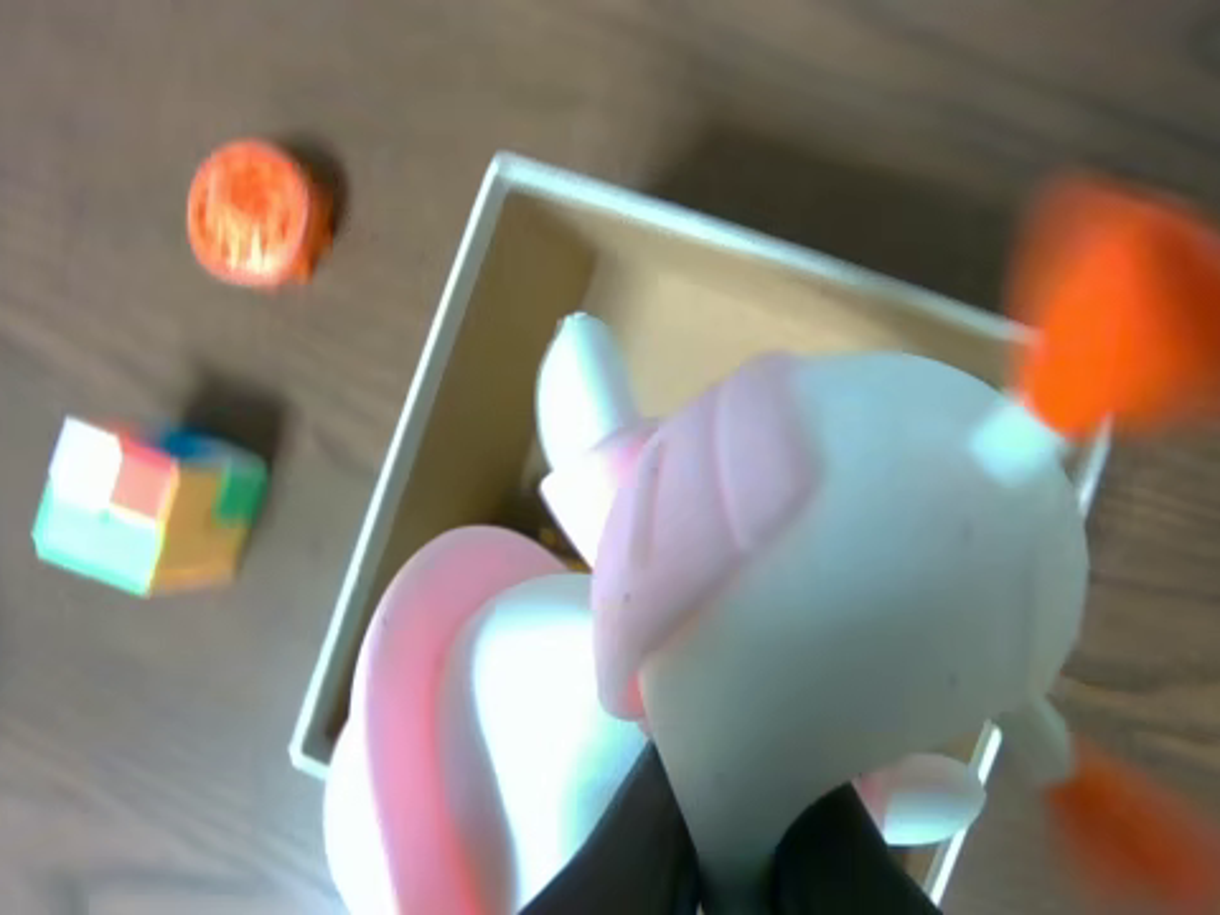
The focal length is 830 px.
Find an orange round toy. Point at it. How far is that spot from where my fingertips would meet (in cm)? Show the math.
Where the fingertips would meet: at (730, 757), depth ≈ 9.5 cm
Orange round toy: at (257, 204), depth ≈ 33.1 cm
Ahead = object depth − fingertip depth = 33.1 − 9.5 = 23.6 cm
Right of the fingertips ≈ -19.2 cm
Down from the fingertips ≈ -13.6 cm
Straight-line distance = √(ahead² + right² + down²) = √(23.6² + (-19.2)² + (-13.6)²) = 33.3 cm
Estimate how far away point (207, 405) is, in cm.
36.0
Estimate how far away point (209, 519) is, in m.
0.33
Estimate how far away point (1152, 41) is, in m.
0.31
